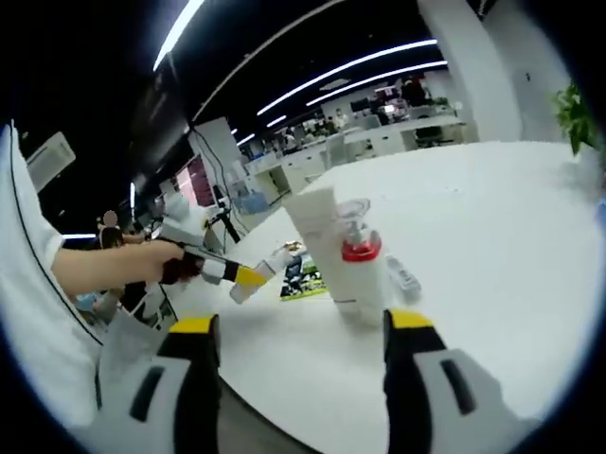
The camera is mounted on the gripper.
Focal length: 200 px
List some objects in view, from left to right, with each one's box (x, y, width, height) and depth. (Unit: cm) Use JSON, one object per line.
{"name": "office chair", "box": [304, 133, 51, 50], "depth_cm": 197.7}
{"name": "black monitor", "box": [350, 97, 20, 16], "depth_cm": 462.2}
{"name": "office chair", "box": [361, 114, 21, 16], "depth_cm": 341.1}
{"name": "office chair", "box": [407, 106, 30, 14], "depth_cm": 247.2}
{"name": "office chair", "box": [415, 115, 39, 33], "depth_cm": 249.0}

